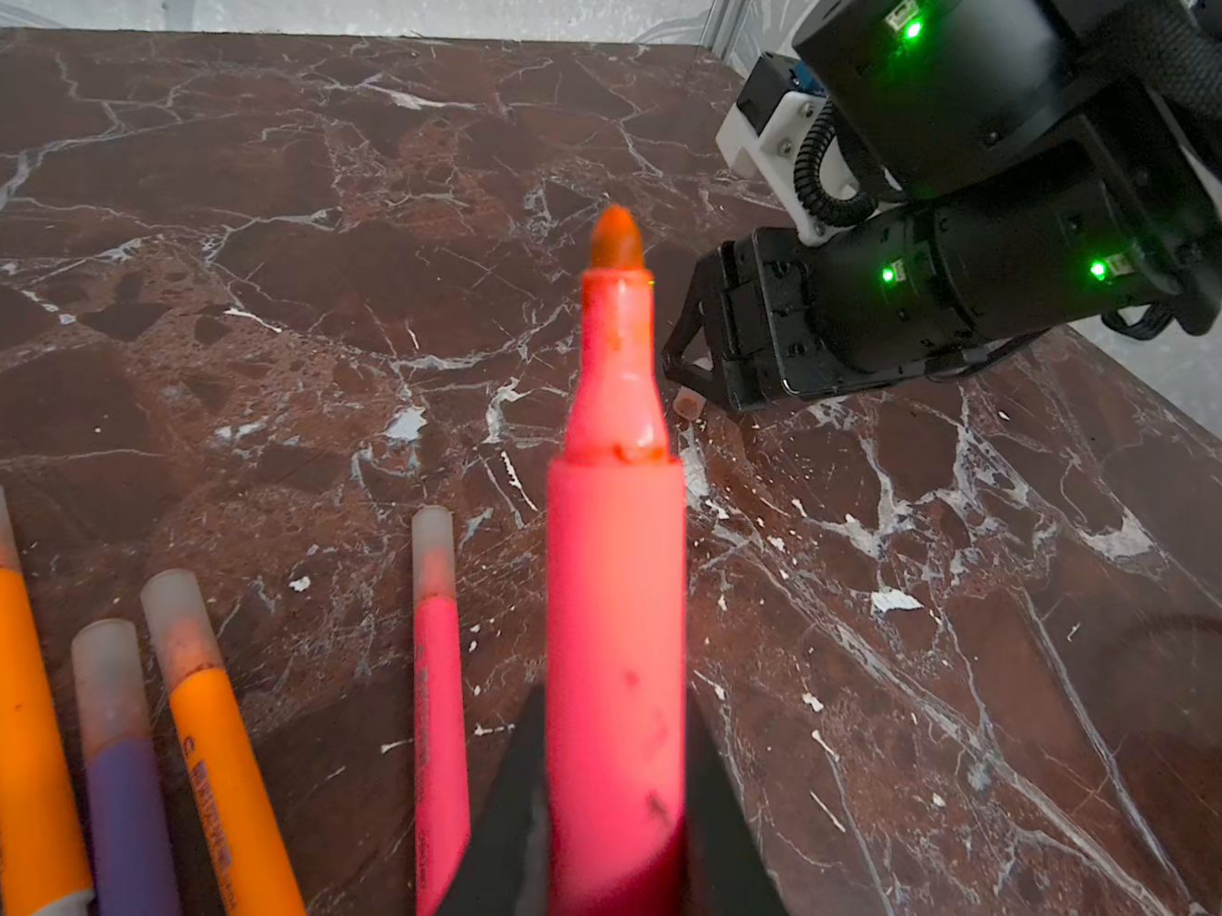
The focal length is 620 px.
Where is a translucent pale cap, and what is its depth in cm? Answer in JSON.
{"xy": [183, 638], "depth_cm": 19.1}
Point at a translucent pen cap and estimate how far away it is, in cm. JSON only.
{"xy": [103, 650], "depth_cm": 18.3}
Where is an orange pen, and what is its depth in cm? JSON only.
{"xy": [43, 882], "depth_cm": 14.9}
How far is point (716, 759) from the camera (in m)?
0.077
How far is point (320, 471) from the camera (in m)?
0.254
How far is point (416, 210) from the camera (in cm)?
38.7
